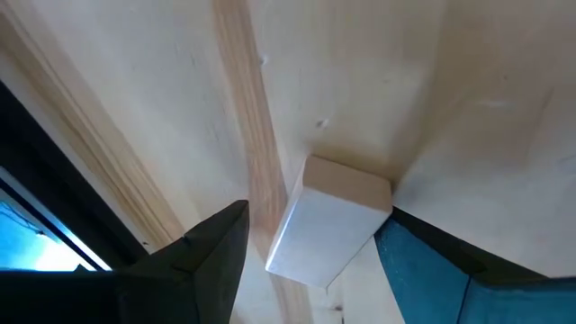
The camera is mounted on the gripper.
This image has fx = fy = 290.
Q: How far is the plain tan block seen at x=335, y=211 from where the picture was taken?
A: about 8.6 centimetres
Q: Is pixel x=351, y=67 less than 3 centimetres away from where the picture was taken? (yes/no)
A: no
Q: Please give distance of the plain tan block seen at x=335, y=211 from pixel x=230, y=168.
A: about 4.0 centimetres
